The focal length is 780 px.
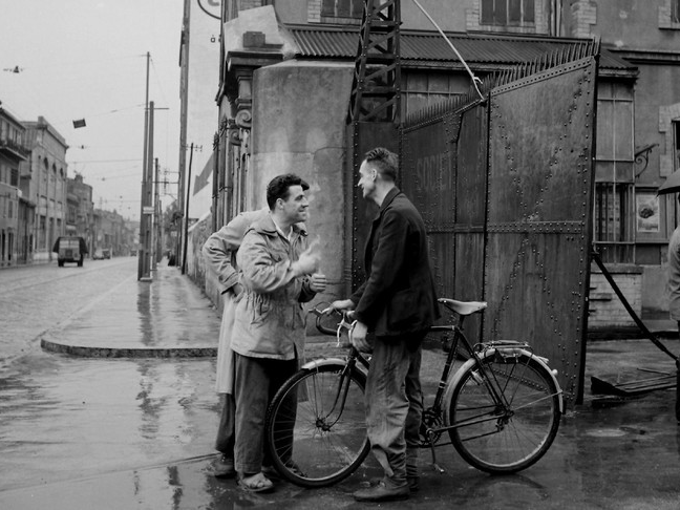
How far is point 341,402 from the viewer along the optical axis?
490cm

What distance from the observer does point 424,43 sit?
14999mm

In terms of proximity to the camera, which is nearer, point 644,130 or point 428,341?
point 428,341

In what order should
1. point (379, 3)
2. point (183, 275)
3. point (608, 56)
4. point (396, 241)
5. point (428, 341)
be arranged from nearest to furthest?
point (396, 241) → point (428, 341) → point (379, 3) → point (608, 56) → point (183, 275)

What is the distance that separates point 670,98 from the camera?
1554 centimetres

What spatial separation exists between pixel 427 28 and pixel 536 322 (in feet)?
33.3

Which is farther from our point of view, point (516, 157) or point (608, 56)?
point (608, 56)

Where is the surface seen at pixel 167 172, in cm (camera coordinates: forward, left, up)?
(7735, 1728, 824)

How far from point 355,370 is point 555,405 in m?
1.41

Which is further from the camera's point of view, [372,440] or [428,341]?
[428,341]

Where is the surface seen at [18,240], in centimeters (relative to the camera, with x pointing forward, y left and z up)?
(7373, 3076, 136)

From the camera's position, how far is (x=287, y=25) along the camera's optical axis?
49.4 ft

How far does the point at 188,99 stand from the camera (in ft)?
129

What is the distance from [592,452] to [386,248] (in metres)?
2.38

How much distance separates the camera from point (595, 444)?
584 centimetres

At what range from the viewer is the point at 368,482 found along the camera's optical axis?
4897 mm

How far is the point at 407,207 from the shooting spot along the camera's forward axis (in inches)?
180

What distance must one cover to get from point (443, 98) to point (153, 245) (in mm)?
38707

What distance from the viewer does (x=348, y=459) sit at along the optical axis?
4.92 meters

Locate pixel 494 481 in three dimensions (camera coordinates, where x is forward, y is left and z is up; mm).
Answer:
(4958, -987, -1443)

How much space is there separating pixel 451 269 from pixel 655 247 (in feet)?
23.0

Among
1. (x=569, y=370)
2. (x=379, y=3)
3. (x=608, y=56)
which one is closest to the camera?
(x=569, y=370)

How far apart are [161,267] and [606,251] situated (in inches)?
2249
